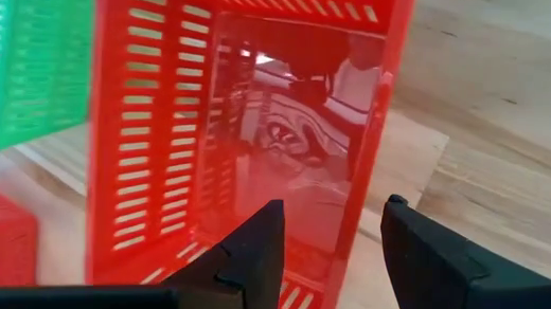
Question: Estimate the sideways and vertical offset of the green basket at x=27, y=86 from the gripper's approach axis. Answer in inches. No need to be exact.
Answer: Go 6 inches to the left and 1 inch up.

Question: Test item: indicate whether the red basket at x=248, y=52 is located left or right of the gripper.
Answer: That's left.

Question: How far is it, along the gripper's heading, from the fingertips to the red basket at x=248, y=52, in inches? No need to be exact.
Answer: 3 inches more.

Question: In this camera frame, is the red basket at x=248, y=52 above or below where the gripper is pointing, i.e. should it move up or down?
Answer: Up, as the camera sees it.

